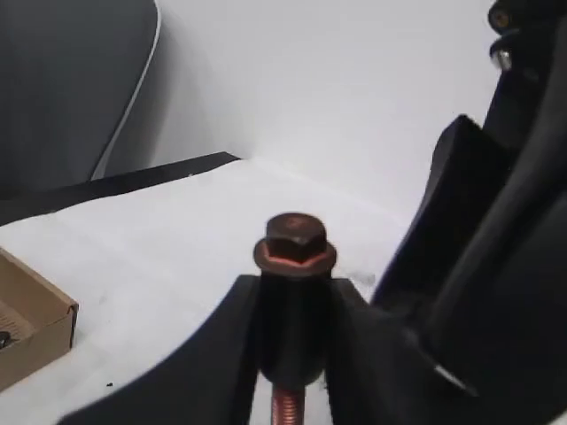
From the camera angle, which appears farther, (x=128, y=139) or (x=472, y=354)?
(x=128, y=139)

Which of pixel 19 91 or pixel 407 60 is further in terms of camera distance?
pixel 19 91

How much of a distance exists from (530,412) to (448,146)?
80 mm

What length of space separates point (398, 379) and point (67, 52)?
0.975 metres

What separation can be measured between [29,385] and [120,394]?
11.49 inches

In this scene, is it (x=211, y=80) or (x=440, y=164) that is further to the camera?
(x=211, y=80)

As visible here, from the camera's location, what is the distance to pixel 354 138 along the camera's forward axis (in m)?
0.706

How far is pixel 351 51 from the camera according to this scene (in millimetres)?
674

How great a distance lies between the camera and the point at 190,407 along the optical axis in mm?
62

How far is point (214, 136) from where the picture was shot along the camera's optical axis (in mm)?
867

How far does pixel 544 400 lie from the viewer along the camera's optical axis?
6.7 cm

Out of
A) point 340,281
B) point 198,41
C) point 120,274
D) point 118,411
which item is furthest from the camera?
point 198,41

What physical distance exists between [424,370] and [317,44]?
2.236 ft

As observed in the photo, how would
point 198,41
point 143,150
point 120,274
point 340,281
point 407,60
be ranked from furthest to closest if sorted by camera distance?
point 143,150 → point 198,41 → point 407,60 → point 120,274 → point 340,281

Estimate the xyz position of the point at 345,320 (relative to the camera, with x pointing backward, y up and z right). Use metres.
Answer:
(-0.092, -0.027, 0.013)

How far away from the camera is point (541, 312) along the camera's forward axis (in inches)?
2.68

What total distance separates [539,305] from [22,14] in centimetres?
111.9

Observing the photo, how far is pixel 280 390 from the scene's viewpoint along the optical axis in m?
0.109

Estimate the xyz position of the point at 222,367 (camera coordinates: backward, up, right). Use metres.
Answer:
(-0.074, -0.029, -0.010)

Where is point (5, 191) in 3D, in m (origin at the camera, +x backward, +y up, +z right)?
(-0.972, 0.004, -0.613)

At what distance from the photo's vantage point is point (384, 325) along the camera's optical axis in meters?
0.091

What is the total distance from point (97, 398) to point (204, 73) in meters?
0.655

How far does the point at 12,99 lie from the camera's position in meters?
0.940
